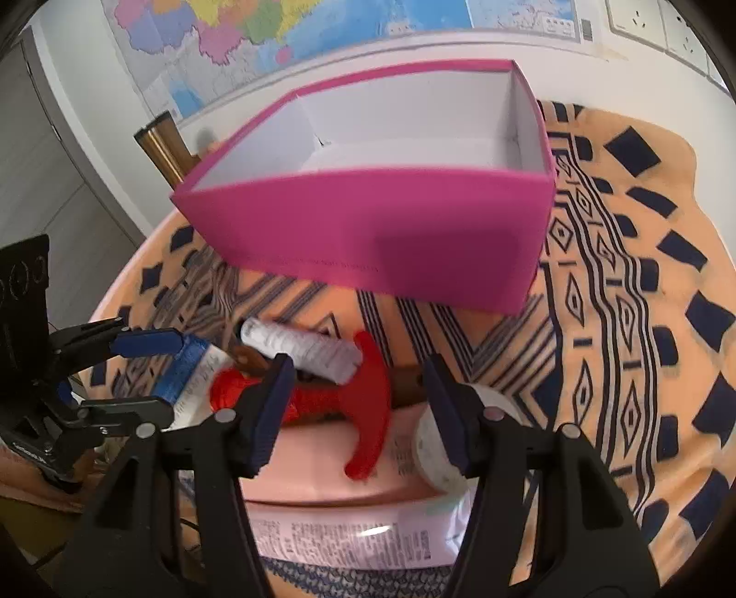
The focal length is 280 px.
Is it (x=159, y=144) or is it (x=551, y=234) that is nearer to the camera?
(x=551, y=234)

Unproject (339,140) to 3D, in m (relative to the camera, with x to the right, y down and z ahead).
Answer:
(-0.025, -0.215, 0.370)

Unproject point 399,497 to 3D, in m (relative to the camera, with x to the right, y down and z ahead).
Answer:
(0.020, 0.098, 0.106)

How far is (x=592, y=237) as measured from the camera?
0.564 feet

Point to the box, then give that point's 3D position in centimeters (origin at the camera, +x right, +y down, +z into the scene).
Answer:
[377, 229], at (1.1, -3.1, 14.7)

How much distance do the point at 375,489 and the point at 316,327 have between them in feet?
0.41

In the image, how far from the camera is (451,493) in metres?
0.10

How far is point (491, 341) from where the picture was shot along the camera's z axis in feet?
0.51

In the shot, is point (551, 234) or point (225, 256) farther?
point (225, 256)

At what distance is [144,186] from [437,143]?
1172mm

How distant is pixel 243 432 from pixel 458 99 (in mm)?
347

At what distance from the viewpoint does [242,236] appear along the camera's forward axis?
0.707ft

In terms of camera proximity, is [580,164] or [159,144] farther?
[159,144]

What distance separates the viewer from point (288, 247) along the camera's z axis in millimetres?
201

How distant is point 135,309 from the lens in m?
0.31

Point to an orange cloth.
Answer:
(621, 284)

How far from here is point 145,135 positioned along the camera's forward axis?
0.34m

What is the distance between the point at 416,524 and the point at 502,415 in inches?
2.68

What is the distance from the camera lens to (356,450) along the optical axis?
0.379 feet
